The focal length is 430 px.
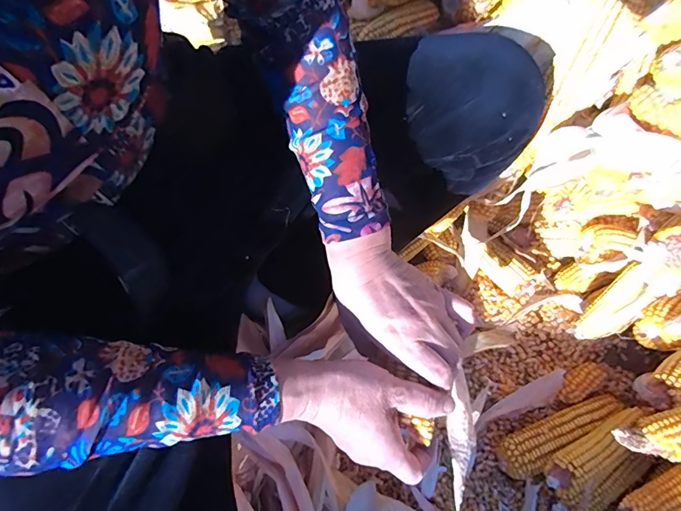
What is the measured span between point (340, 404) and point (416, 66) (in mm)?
320

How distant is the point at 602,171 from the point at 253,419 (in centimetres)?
46.1

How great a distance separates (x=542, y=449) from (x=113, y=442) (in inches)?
18.99

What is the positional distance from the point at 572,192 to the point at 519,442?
1.064 feet

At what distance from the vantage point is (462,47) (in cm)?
43.0

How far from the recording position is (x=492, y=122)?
1.394ft

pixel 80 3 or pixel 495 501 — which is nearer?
pixel 80 3

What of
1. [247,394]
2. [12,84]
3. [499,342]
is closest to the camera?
[12,84]

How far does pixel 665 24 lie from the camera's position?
43.3 cm

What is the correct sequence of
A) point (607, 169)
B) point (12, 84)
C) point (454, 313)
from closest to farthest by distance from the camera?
point (12, 84) < point (454, 313) < point (607, 169)

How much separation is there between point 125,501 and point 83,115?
0.262 m

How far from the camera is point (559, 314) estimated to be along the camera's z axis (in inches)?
24.65

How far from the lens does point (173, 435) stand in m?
0.283

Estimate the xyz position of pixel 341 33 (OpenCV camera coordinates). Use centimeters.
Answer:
(0.2, -17.2, 33.5)

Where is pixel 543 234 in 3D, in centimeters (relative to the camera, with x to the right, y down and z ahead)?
(29.8, -3.0, 61.8)

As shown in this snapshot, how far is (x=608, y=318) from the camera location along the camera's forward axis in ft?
1.717

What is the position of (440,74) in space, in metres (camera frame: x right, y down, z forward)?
(0.098, -0.176, 0.416)

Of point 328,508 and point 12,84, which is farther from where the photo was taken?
point 328,508

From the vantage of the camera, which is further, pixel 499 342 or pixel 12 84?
pixel 499 342

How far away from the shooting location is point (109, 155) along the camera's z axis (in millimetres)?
282

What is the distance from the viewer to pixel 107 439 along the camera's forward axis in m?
0.268

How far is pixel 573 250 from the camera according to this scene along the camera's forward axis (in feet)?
1.908

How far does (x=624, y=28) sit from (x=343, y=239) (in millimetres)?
395
